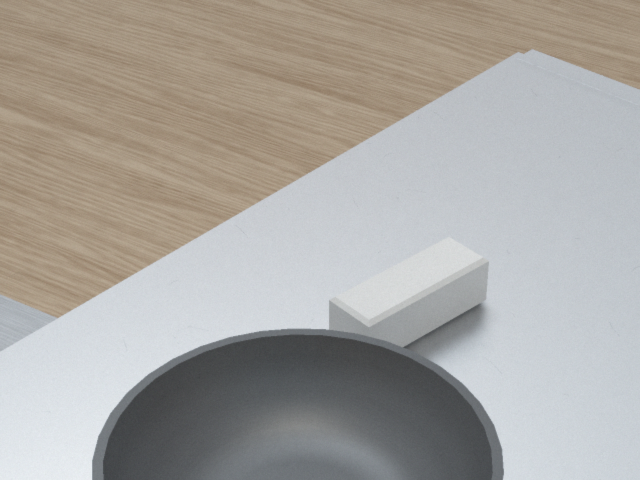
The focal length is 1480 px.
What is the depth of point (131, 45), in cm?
301.5
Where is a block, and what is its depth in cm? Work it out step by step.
Position in the image: (413, 295)
Edges: (393, 266), (428, 332)
Apparent size = sqrt((428 - 393)**2 + (332 - 266)**2) = 75 px
Physical size ~ 2.4 cm
Depth = focal length * physical size / apparent size = 1480 * 2.4 / 75 = 47.4 cm
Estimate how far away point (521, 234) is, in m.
0.533
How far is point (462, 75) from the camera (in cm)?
290.4
